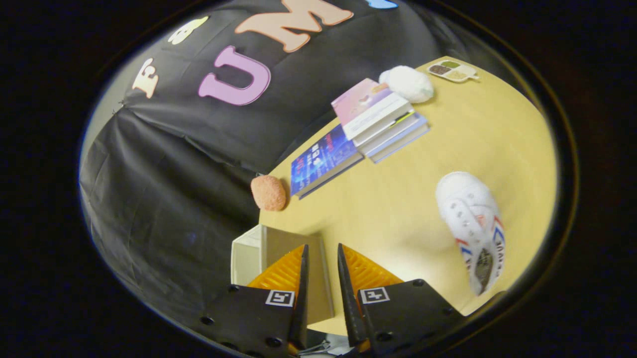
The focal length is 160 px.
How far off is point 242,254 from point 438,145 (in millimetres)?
588

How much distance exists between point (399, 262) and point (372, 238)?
0.279 feet

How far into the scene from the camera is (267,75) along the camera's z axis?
490mm

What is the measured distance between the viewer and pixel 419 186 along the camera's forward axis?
28.5 cm

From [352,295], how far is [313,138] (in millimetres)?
667

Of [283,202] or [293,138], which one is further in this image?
[293,138]

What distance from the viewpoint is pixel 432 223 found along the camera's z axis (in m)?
0.238

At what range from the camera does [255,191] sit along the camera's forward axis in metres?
0.600

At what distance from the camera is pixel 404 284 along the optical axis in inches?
2.57

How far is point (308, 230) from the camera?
1.513ft

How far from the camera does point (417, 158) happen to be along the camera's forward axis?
1.010ft

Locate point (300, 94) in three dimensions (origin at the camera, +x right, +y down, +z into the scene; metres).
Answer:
(-0.093, -0.447, 0.597)

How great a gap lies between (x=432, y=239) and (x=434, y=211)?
0.198ft

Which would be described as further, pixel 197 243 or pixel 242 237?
pixel 197 243

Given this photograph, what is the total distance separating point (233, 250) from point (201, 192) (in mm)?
488

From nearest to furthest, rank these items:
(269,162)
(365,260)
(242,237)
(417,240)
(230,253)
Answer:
(365,260)
(417,240)
(242,237)
(230,253)
(269,162)

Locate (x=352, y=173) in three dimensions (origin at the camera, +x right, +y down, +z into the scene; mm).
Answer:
(82, -37, 429)

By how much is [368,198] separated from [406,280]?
0.224 meters

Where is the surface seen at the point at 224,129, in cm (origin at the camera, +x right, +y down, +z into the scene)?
(-49.5, -32.8, 67.9)

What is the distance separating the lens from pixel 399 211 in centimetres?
29.7

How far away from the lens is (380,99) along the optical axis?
325 millimetres

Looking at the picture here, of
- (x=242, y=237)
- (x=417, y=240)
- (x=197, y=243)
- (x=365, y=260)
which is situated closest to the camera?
(x=365, y=260)

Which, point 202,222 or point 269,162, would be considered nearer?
point 202,222
